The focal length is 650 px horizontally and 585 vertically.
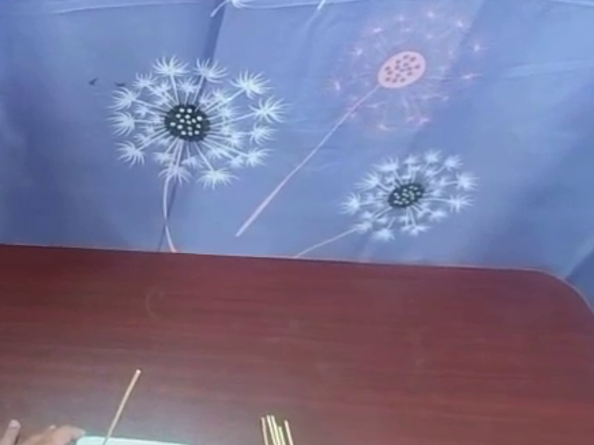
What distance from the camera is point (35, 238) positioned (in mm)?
752

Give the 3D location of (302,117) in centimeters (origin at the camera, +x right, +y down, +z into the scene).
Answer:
(0.6, -11.8, 69.2)

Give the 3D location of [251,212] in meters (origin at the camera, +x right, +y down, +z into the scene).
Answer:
(-0.050, -0.012, 0.785)

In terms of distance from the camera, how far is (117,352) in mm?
670

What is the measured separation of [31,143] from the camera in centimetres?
64.9

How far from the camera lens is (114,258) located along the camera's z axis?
0.80 metres

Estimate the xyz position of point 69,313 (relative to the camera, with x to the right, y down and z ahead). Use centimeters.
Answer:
(-24.2, 11.6, 69.4)

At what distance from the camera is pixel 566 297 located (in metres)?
0.95

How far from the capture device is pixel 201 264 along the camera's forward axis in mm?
840

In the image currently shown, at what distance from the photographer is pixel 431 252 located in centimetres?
92.3

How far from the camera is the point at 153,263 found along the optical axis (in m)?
0.81

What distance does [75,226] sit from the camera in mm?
752
